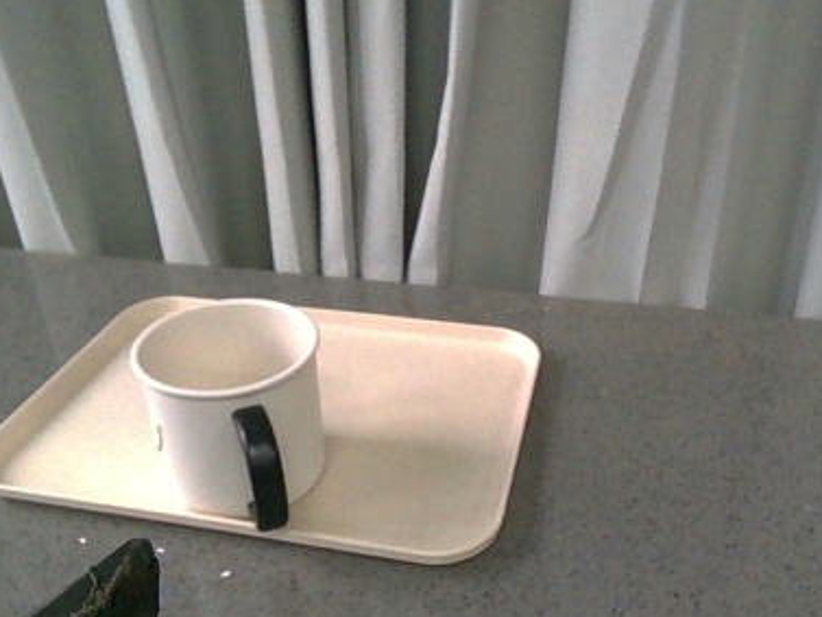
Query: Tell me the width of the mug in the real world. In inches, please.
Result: about 3.3 inches
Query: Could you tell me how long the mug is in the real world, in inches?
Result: about 4.6 inches
